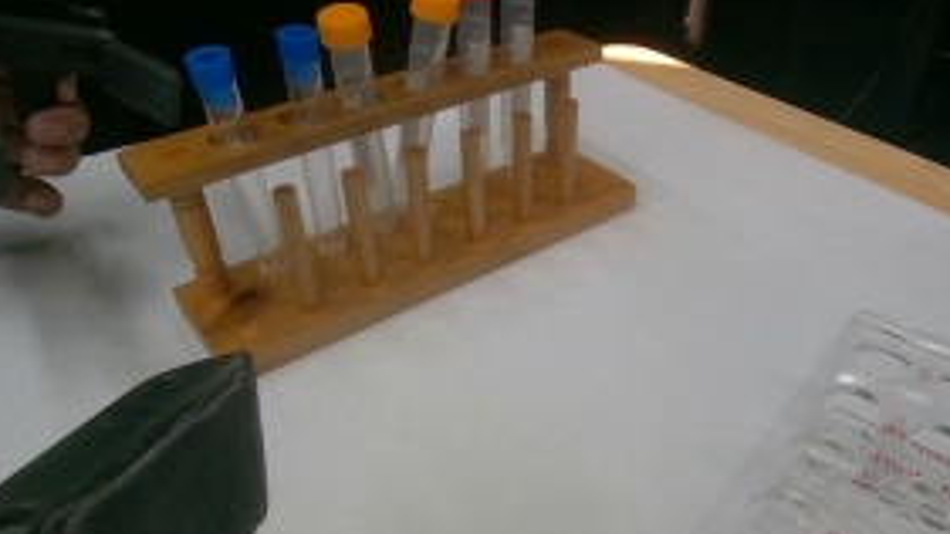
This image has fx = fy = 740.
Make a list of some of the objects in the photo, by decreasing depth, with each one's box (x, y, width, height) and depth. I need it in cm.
wooden test tube rack: [118, 30, 518, 342]; 38.9 cm
test tube: [318, 3, 81, 230]; 30.2 cm
test tube: [274, 24, 71, 229]; 29.4 cm

